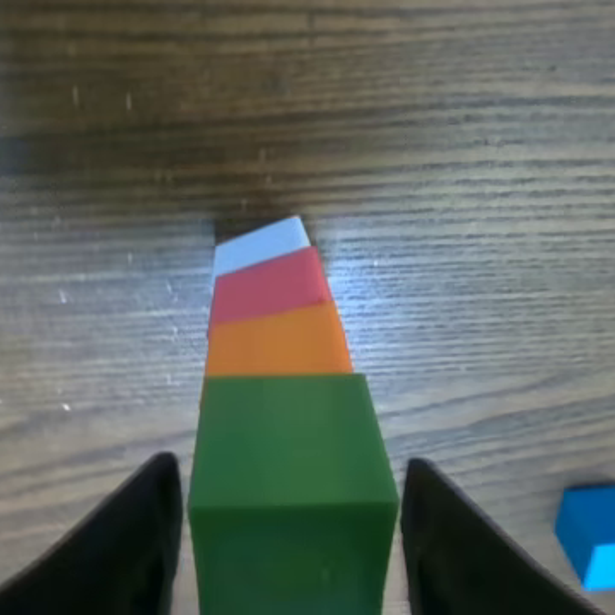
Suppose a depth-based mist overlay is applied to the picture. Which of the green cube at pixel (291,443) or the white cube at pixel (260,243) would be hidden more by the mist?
the white cube
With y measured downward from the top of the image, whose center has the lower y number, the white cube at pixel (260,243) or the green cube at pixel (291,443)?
the white cube
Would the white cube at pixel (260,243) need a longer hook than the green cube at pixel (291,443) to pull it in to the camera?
yes
